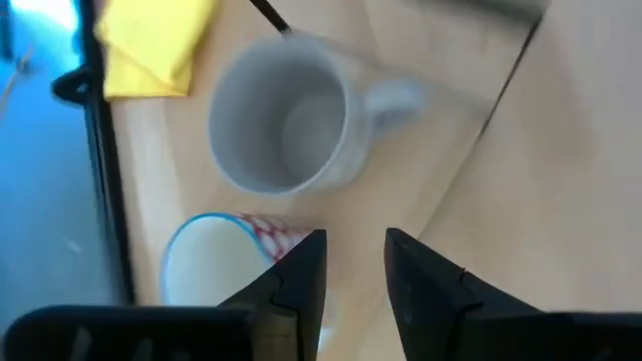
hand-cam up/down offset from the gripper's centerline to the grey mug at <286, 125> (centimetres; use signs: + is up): 0.5
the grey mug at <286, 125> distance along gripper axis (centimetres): 19.2
